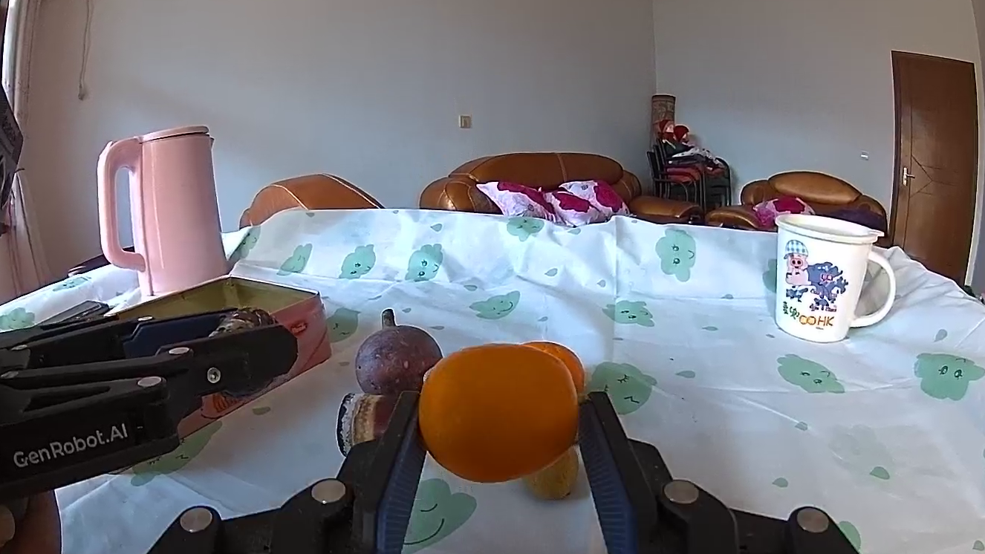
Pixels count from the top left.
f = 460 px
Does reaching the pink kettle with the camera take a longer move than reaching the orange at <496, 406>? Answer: yes
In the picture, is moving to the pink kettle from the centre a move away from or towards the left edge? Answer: towards
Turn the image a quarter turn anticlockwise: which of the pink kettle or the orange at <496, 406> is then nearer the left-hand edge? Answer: the pink kettle
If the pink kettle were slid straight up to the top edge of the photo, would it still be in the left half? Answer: yes
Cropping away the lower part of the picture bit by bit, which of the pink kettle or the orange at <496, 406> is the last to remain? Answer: the pink kettle
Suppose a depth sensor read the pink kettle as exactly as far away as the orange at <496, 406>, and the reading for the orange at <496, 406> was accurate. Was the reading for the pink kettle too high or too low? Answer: too low
